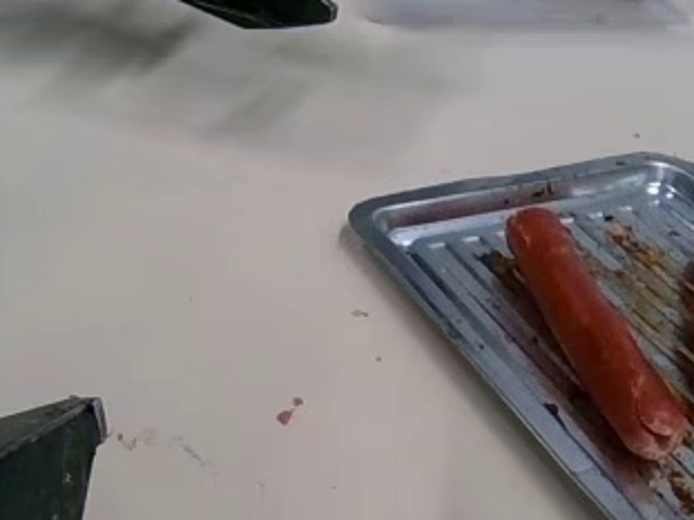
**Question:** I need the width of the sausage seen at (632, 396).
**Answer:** 0.017 m.

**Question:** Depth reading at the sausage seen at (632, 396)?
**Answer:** 0.202 m.

